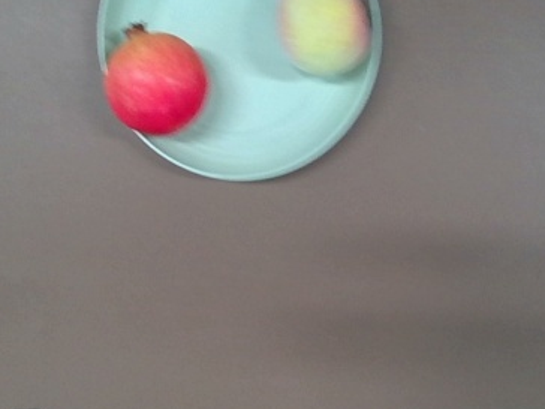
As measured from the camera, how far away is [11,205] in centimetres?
51.5

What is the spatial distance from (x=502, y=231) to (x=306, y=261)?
0.174 meters

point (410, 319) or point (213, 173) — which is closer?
point (213, 173)

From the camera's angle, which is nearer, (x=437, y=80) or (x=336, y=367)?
(x=437, y=80)

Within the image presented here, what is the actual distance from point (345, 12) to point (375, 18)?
5.8 cm

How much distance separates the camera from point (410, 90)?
1.628 ft

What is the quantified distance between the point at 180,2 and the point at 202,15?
0.071 ft

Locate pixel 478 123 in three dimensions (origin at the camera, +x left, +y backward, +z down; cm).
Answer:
(-17.5, -49.9, -6.9)

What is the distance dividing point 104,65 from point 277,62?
0.144m

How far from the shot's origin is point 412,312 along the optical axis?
524mm

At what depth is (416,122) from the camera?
50.0 cm

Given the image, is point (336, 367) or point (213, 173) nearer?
point (213, 173)

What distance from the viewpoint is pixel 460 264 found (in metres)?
0.517

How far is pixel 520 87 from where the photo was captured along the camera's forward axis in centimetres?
49.4

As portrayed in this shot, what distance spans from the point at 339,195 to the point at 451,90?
0.129m

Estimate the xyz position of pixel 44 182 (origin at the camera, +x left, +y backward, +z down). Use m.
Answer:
(0.204, -0.512, -0.020)

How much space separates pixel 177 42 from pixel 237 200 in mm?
145

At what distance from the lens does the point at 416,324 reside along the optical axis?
52.5 centimetres

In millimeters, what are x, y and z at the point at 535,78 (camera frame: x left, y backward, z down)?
(-221, -493, -106)

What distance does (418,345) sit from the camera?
0.528 metres

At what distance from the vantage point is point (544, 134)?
500mm
